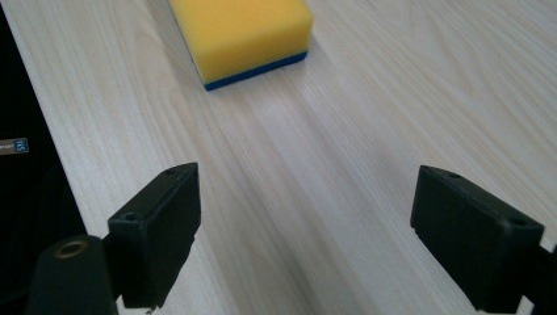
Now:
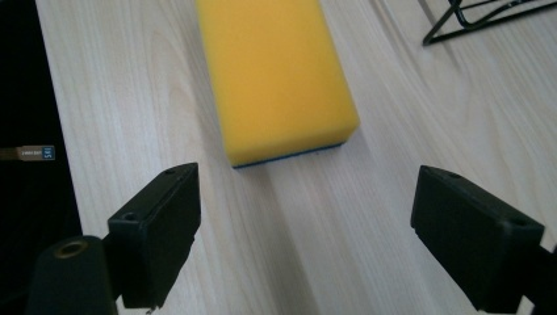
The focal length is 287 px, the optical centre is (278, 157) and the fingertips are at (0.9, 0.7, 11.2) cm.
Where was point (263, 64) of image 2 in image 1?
out of view
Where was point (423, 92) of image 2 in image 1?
[369, 9]
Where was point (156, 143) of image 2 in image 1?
[129, 80]
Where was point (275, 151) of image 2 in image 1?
[241, 61]
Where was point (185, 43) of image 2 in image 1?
out of view
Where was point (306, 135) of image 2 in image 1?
[267, 33]
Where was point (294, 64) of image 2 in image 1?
out of view
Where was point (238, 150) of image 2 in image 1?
[204, 52]
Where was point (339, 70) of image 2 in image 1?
out of view
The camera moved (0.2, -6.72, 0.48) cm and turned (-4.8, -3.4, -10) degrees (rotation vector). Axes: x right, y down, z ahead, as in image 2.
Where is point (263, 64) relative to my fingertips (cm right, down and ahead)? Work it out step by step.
In image 1: out of view, so can't triangulate
Estimated depth ≈ 14.6 cm
Right of the camera = (x − centre x) × depth ÷ focal length = (263 − 278) × 14.6 ÷ 287 = -0.8 cm
Down from the camera = (y − centre y) × depth ÷ focal length = (64 − 157) × 14.6 ÷ 287 = -4.7 cm
From the fingertips = (right, down, depth) − fingertips = (-0.8, -4.7, 14.6) − (0.9, 0.7, 11.2) = (-1.7, -5.4, 3.4) cm
Between the fingers? no
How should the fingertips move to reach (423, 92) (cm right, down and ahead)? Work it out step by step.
In image 1: (369, 9)
Lens distortion: small
Without the rotation = (369, 9) rotated by (4.8, 3.4, 10) degrees = (421, -6)
Shift in y = -6 − 92 = -98 px
Pixels from centre = -6 − 157 = -163 px
Depth = (focal length × move down − pixels from centre × move ahead) ÷ shift = (287 × (-6.72) − (-163) × 0.48) ÷ (-98) = (-1928.64 − (-78.24)) ÷ (-98) = -1850.4 ÷ (-98) = 18.9 cm
Right of the camera ≈ 9.7 cm
Down from the camera ≈ -4.3 cm
From the fingertips = (right, down, depth) − fingertips = (9.7, -4.3, 18.9) − (0.9, 0.7, 11.2) = (8.8, -5.0, 7.7) cm
Between the fingers? no
